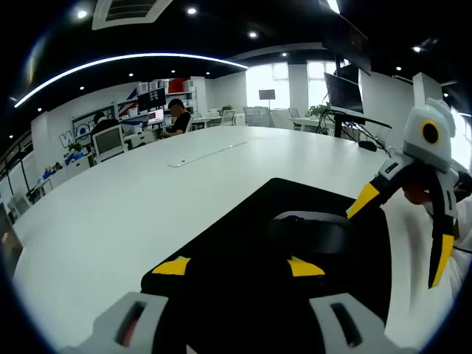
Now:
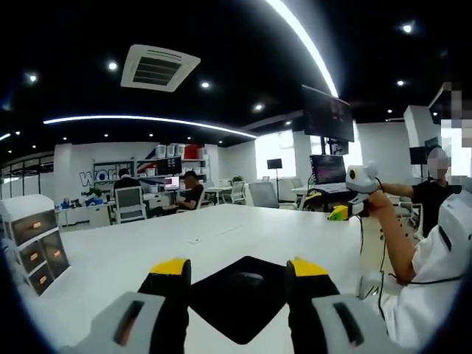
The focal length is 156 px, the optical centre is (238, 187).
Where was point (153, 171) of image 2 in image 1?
[135, 111]
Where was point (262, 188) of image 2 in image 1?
[256, 115]
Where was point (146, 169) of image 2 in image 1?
[128, 110]
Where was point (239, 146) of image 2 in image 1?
[228, 77]
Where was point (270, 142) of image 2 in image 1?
[262, 73]
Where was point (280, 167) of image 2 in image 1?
[273, 97]
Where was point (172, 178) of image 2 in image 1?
[156, 112]
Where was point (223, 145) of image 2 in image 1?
[210, 77]
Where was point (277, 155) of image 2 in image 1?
[270, 87]
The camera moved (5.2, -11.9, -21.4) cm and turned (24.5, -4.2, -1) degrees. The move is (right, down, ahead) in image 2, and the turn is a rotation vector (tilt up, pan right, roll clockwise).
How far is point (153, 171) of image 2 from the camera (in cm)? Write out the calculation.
Same point in image 1: (135, 111)
Lens distortion: too large to triangulate
Depth by eye ≈ 437.2 cm
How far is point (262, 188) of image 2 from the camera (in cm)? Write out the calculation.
Same point in image 1: (256, 115)
Lens distortion: too large to triangulate
Depth by eye ≈ 215.0 cm
